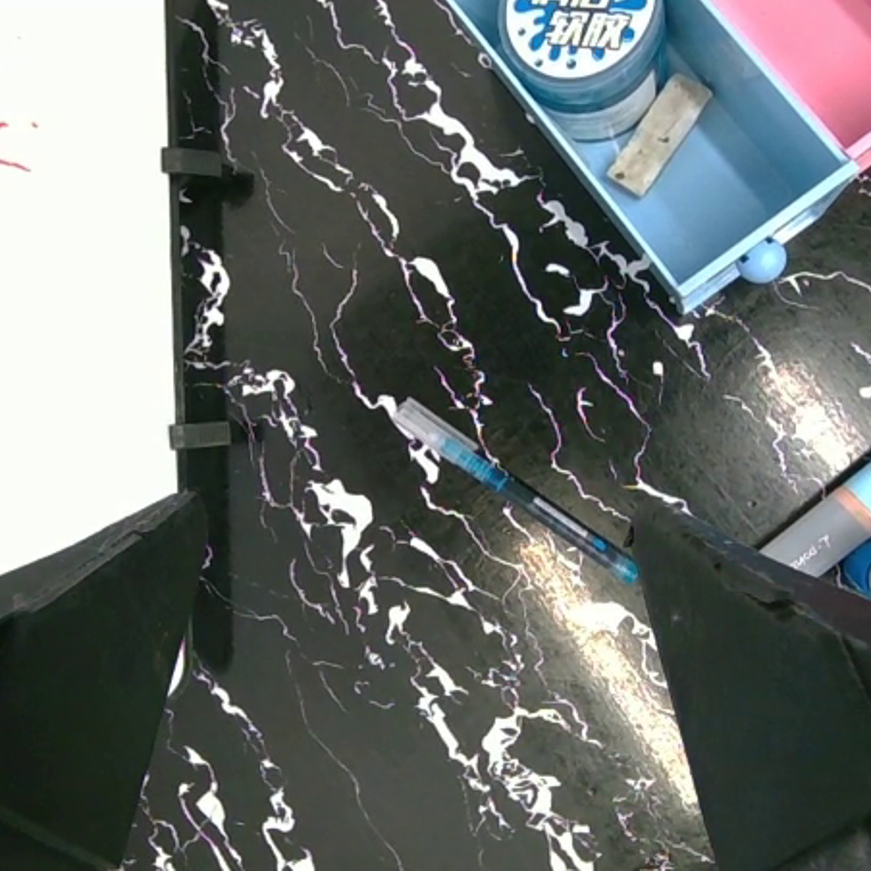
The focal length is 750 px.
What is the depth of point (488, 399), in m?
0.379
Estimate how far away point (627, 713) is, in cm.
35.9
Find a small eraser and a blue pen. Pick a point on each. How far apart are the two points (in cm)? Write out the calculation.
Small eraser: at (661, 133), depth ≈ 34.0 cm
Blue pen: at (513, 492), depth ≈ 36.7 cm
Offset across the image ≈ 17.8 cm
Depth offset = 36.7 - 34.0 = 2.7 cm
Straight-line distance = sqrt(offset across the image^2 + depth offset^2) = sqrt(17.8^2 + 2.7^2) = 18.0 cm
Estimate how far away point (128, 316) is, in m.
0.388
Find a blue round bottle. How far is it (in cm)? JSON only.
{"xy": [586, 31], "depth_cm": 29.3}
